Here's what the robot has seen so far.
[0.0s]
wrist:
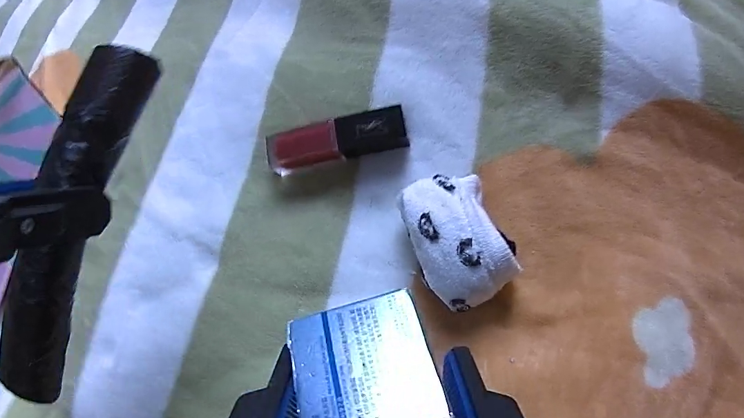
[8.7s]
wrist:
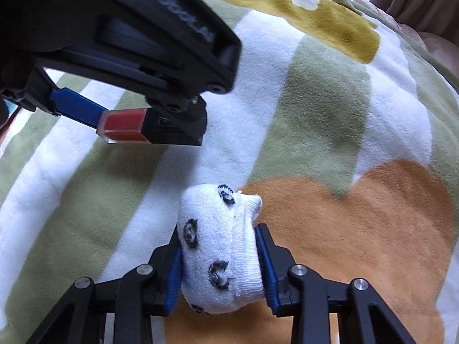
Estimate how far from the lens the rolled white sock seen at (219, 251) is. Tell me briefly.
The rolled white sock seen at (219, 251) sits about 9 cm away.
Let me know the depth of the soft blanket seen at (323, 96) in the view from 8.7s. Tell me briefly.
It's about 14 cm away.
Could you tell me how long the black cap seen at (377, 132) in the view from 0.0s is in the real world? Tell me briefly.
4 cm, roughly.
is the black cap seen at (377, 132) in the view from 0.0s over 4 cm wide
no
